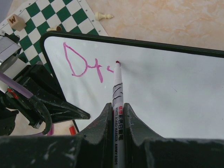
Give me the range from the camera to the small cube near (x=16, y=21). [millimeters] 432 millimeters
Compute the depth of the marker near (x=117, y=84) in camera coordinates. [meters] 0.148 meters
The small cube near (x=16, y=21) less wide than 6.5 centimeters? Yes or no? yes
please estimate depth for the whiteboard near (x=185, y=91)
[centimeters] 18.3 centimeters
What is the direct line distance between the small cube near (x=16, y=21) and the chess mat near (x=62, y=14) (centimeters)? 13.4 centimeters
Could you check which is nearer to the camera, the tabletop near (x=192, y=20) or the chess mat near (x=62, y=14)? the tabletop
